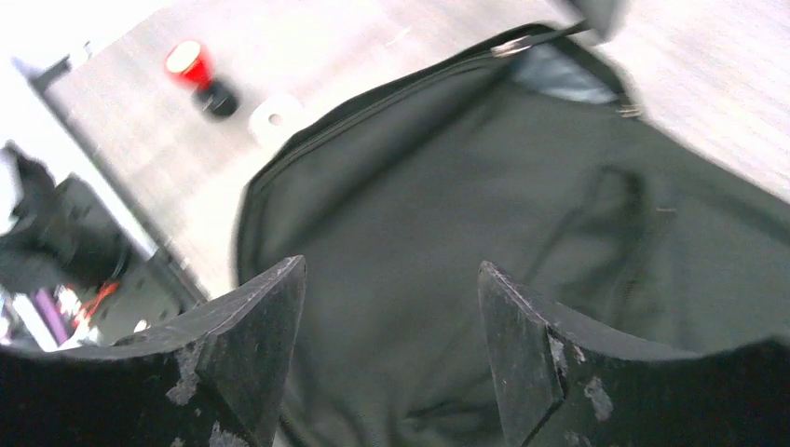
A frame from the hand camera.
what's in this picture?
a large dark fabric item with a zipper lies on a pale surface, with two black gripper fingers in front of it and a small red and black object off to the left.

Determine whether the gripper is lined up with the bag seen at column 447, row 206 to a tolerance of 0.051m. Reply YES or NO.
NO

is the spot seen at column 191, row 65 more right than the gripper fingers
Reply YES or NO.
NO

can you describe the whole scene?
a wrist or gripper camera looks down at a dark cloth item with zippers, spread over a light-coloured tabletop, and the gripper's two black fingers show at the bottom. a small red and black object and a whitish round thing sit on the surface to the upper left. past the table's edge on the left there's a blurry jumble of dark and colourful things.

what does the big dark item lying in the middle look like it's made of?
dark fabric

